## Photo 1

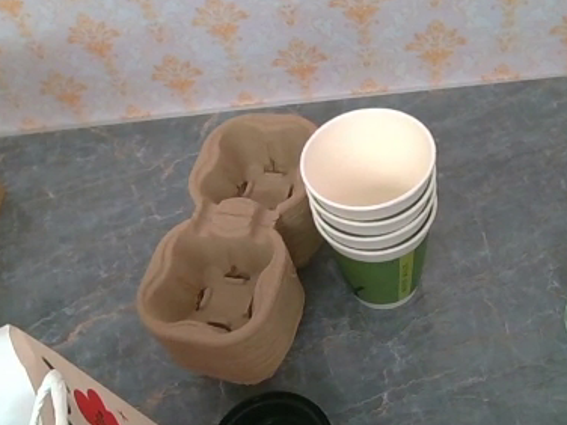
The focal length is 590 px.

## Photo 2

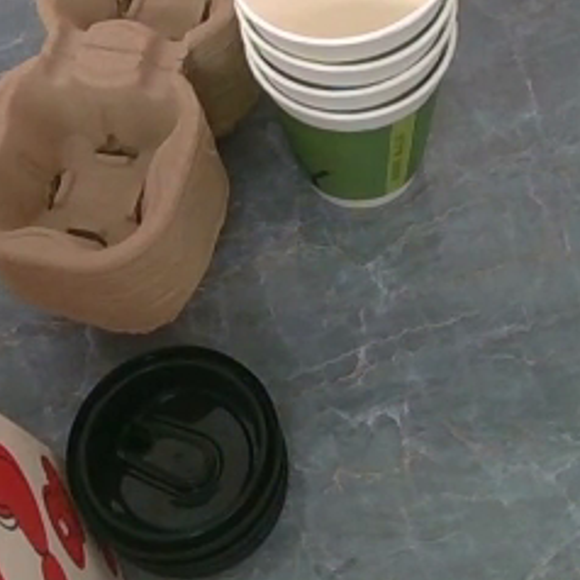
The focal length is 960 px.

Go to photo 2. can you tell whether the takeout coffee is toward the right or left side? left
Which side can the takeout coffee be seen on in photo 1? right
